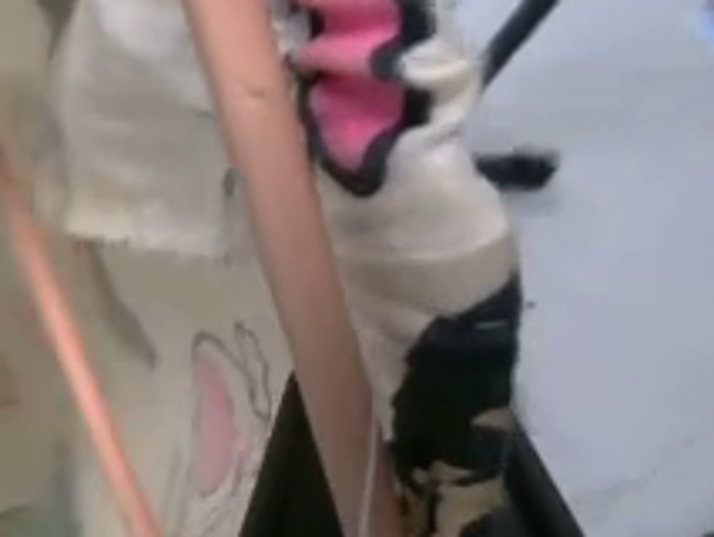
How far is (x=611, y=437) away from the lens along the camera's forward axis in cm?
126.2

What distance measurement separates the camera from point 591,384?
4.198 feet

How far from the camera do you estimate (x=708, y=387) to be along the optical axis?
4.319 ft

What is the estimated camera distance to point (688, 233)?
4.533ft

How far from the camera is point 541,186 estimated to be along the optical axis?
52.48 inches

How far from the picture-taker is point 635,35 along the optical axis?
1457 mm

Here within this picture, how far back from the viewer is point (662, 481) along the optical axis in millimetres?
1260

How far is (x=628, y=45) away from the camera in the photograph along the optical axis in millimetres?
1452
